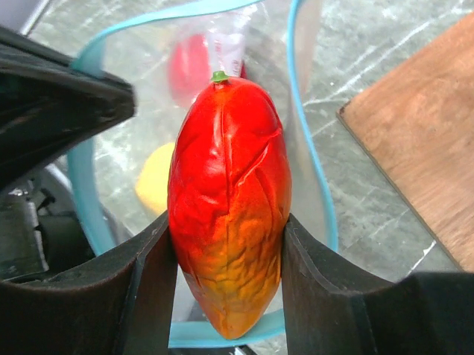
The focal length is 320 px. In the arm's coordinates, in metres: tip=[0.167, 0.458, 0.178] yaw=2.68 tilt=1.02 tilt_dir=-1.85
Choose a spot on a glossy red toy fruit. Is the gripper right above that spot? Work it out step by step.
Glossy red toy fruit: pixel (229, 169)
Spot straight below the gripper: (231, 217)
Gap right in the picture ~ 0.016 m
Gap up in the picture ~ 0.016 m
Picture right, in the arm's axes = (cos(yaw), sin(yaw)) = (cos(2.68), sin(2.68)) = (-0.895, 0.445)
Picture up, in the arm's axes = (-sin(yaw), cos(yaw)) = (-0.445, -0.895)
Move = gap right * picture right + gap up * picture up = 0.016 * (-0.895, 0.445) + 0.016 * (-0.445, -0.895) = (-0.021, -0.007) m
Target = tip + move = (0.167, 0.458) + (-0.021, -0.007) = (0.146, 0.451) m
Length of the move = sqrt((-0.021)**2 + (-0.007)**2) = 0.022 m
Lined up (within 0.02 m)? 0.022 >= 0.02, so no
